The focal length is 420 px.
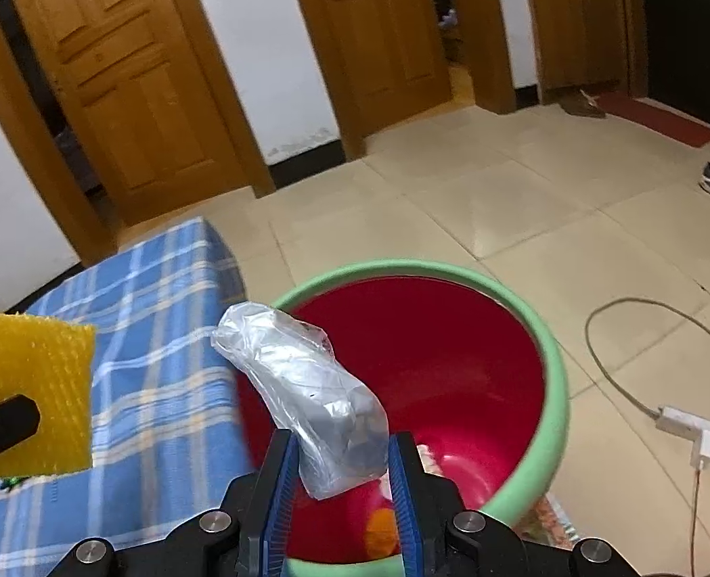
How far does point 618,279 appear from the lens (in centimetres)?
95.8

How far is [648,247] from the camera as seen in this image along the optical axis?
1.016 meters

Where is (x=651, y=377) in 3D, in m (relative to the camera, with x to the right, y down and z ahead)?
(0.639, 0.172, 0.721)

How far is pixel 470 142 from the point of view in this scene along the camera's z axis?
1.796 meters

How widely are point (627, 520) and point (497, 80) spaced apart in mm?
2085

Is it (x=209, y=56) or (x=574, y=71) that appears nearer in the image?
(x=209, y=56)

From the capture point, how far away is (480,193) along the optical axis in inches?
55.98

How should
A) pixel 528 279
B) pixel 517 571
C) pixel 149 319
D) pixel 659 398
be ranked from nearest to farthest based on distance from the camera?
pixel 517 571 < pixel 149 319 < pixel 659 398 < pixel 528 279

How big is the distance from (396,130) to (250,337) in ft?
7.085

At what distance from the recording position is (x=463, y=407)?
1.321 feet

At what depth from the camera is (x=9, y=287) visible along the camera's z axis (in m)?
1.576

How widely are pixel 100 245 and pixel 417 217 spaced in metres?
1.489

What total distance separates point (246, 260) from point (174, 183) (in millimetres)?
850

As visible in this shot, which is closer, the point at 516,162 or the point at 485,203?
the point at 485,203

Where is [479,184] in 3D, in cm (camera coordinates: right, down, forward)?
(46.0, -39.3, 148.0)

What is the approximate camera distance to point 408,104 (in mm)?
2183

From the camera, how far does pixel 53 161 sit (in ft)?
4.908

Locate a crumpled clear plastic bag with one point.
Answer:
(312, 396)

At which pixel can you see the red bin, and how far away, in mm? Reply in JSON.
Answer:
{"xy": [443, 359], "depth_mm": 371}
